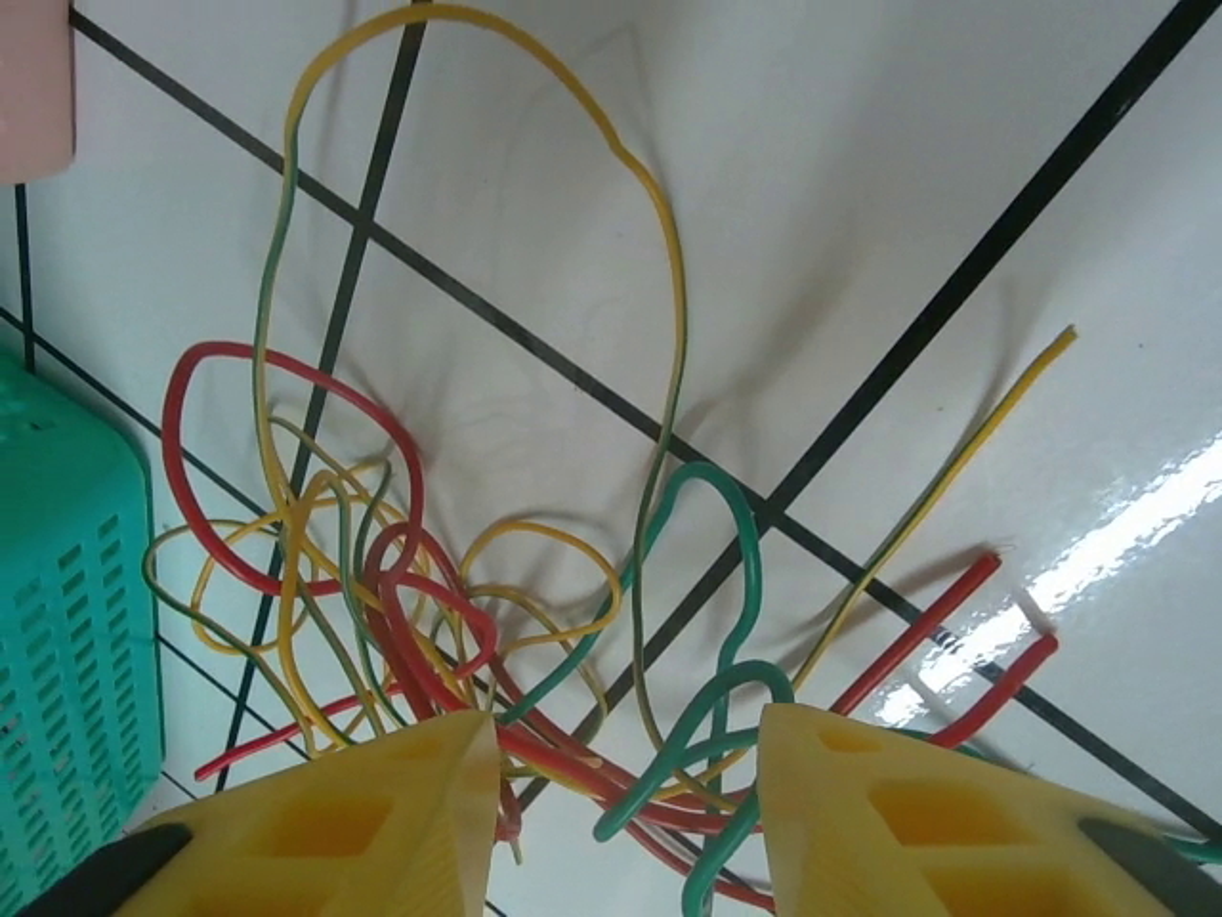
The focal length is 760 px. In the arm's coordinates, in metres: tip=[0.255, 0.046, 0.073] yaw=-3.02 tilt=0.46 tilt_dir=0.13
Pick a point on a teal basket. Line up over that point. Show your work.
Teal basket: at (79, 635)
Where the gripper would land: (770, 508)
Error right in the picture ~ -0.192 m
Error up in the picture ~ -0.067 m
Picture right, in the arm's axes = (cos(yaw), sin(yaw)) = (cos(-3.02), sin(-3.02)) = (-0.993, -0.121)
Picture up, in the arm's axes = (-sin(yaw), cos(yaw)) = (0.121, -0.993)
Move = error right * picture right + error up * picture up = -0.192 * (-0.993, -0.121) + (-0.067) * (0.121, -0.993) = (0.183, 0.090) m
New position = tip + move = (0.255, 0.046) + (0.183, 0.090) = (0.438, 0.136) m
Distance to move = sqrt(0.183**2 + 0.090**2) = 0.204 m
Already lined up (within 0.02 m)? 0.204 >= 0.02, so no
